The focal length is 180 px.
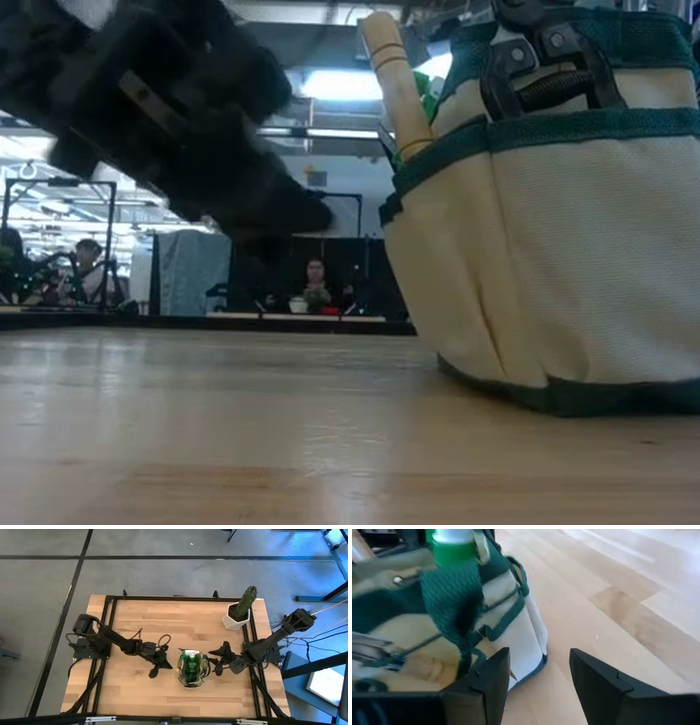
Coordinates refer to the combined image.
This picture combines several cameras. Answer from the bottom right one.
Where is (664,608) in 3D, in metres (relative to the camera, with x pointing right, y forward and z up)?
(0.175, 0.220, 0.022)

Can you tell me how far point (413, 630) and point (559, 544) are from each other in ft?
1.165

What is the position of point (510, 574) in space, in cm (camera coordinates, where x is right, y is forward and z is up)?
(-0.9, 11.2, 3.2)

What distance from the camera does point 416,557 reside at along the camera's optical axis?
168 mm

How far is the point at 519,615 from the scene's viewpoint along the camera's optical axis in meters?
0.133

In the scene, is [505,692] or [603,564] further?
[603,564]

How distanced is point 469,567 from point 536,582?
23.8 cm

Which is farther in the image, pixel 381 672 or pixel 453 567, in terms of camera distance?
pixel 381 672

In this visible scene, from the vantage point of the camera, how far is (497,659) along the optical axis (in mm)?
86

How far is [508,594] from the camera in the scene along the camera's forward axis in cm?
11.7

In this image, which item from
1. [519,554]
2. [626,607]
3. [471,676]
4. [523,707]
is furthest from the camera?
[519,554]

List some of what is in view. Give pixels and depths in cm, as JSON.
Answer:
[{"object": "spray bottle", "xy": [452, 544], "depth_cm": 11.8}, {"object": "green loop handle", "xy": [455, 605], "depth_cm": 7.5}]

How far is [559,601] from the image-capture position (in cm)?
26.5

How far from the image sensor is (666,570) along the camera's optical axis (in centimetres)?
26.2

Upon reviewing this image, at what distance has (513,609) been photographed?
0.411 feet

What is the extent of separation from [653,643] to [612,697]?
17.1 centimetres

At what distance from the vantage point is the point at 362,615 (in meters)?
0.088

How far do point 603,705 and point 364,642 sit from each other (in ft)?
0.397
